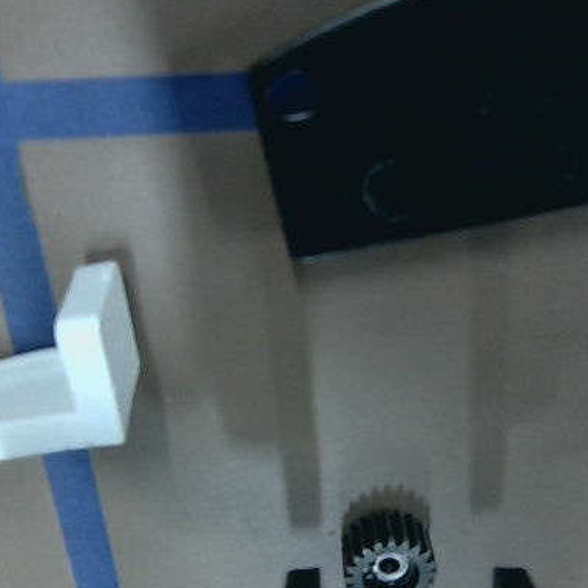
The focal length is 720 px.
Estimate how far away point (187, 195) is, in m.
0.13
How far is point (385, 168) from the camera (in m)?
0.12
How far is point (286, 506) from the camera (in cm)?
16.6
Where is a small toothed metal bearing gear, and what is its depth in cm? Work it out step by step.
Pixel: (389, 564)
Edges: (345, 563), (432, 555)
Size in pixels = sqrt((432 - 345)^2 + (563 - 555)^2) = 87 px
Actual size ≈ 2.0 cm
Distance = focal length * actual size / size in pixels = 720 * 2.0 / 87 = 16.6 cm
